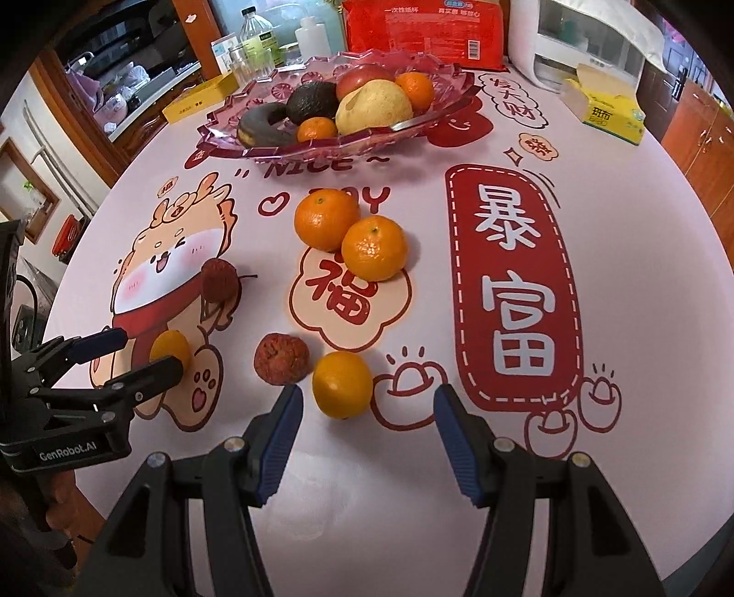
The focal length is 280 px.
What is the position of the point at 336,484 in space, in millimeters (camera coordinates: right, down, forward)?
(-17, 93, 136)

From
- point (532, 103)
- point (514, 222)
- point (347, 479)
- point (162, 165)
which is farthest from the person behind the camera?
point (162, 165)

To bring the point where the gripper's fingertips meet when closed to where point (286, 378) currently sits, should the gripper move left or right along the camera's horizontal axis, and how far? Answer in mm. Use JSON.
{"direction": "left", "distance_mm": 46}

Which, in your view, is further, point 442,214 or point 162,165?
point 162,165

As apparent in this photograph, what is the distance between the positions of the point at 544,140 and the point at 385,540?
1.319 ft

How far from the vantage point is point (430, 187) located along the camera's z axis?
21.1 cm

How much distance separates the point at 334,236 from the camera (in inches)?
6.79

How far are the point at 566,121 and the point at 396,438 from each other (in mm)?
454

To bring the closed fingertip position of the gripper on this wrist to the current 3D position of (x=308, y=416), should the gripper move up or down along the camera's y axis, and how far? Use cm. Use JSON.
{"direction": "down", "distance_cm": 2.2}

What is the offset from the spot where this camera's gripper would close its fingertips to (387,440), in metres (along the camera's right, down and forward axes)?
(0.010, 0.031, 0.014)

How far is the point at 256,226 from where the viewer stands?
0.22 metres

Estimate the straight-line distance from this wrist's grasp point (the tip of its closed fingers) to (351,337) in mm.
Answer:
47

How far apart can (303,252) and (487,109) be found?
306 mm

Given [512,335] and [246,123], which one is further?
[246,123]

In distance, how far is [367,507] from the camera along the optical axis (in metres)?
0.13

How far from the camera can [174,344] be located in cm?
15.9

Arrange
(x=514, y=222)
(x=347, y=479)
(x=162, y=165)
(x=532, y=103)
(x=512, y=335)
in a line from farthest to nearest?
(x=162, y=165) > (x=532, y=103) > (x=514, y=222) > (x=512, y=335) > (x=347, y=479)

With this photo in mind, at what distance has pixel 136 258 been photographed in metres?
0.23

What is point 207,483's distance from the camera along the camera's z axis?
0.06m

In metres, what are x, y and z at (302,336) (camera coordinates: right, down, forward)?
(-0.041, 0.013, 0.173)

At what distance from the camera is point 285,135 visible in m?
0.20

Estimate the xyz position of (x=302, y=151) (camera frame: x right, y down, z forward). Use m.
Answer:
(-0.040, -0.100, 0.147)

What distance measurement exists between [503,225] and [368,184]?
116 millimetres

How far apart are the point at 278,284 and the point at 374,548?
0.18m

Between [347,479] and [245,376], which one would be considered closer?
[347,479]

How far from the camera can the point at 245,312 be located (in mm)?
184

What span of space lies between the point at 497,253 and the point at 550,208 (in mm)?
82
